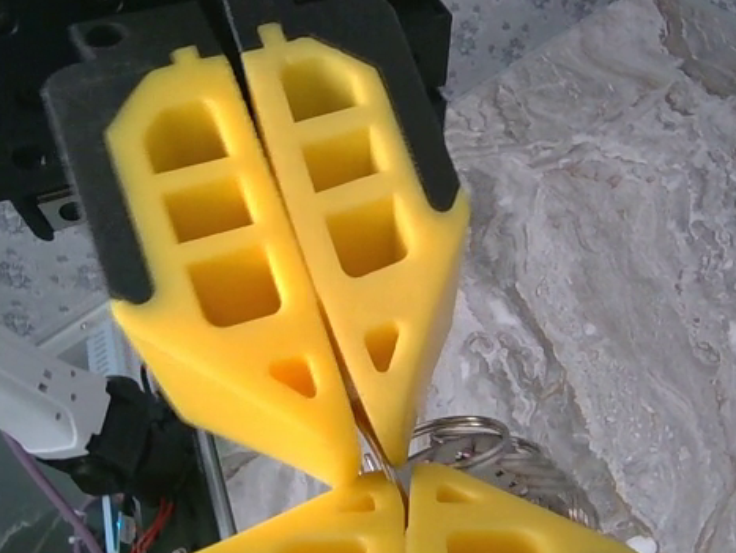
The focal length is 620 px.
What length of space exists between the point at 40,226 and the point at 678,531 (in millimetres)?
443

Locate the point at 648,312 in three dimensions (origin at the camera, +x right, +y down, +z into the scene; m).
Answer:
(0.239, 0.031, 0.513)

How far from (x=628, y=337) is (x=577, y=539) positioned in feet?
1.586

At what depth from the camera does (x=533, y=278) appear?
57.9 cm

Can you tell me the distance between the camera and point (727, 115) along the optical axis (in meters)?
0.588

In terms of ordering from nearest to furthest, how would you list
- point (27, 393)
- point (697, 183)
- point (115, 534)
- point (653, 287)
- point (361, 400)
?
point (361, 400) < point (27, 393) < point (653, 287) < point (697, 183) < point (115, 534)

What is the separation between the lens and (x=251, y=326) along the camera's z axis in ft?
0.271

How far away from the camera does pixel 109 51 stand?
0.094m

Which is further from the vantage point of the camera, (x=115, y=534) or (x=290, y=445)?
(x=115, y=534)

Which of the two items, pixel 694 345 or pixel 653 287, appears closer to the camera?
pixel 694 345

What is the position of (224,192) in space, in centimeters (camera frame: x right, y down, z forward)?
(-2.0, -1.2, 8.8)

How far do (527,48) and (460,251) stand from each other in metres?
0.826

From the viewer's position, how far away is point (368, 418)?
0.271 ft

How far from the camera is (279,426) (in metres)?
0.083

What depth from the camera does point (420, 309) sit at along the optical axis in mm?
85

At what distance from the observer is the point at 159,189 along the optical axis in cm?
8.6

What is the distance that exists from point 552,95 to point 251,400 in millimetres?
701

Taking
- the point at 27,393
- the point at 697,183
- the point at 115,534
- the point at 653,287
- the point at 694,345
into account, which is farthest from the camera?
the point at 115,534

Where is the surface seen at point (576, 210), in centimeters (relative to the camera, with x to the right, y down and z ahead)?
(20.7, -6.6, 60.2)

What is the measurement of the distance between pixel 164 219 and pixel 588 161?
2.008 feet

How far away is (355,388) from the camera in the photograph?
8.3 centimetres

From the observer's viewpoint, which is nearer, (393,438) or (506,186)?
(393,438)

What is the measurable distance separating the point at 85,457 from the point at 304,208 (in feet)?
1.615
